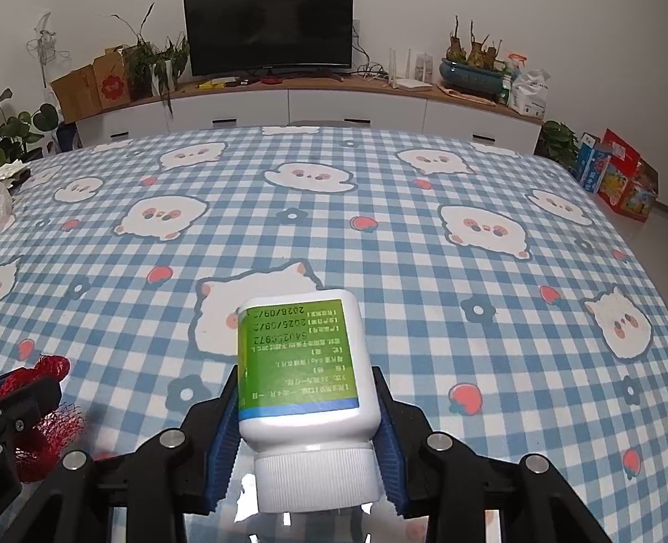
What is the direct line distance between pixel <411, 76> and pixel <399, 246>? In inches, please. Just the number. 56.2
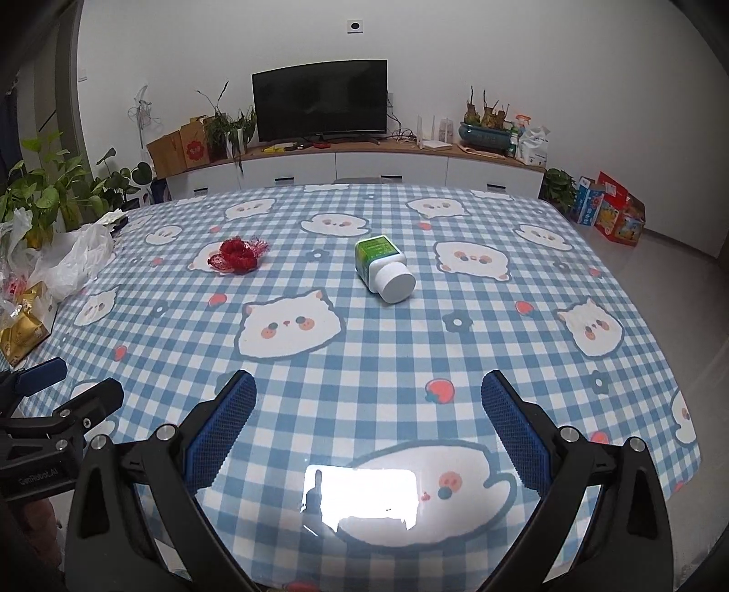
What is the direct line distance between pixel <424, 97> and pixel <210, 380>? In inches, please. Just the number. 62.9
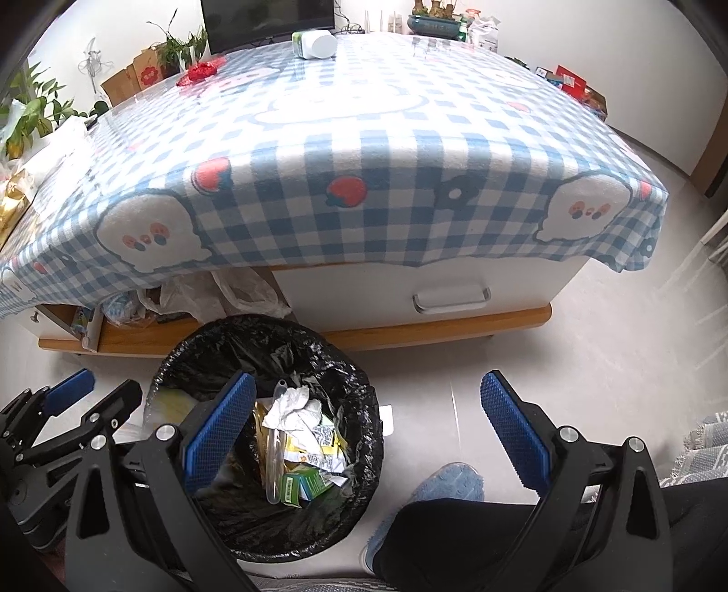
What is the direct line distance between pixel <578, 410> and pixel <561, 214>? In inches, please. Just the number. 21.7
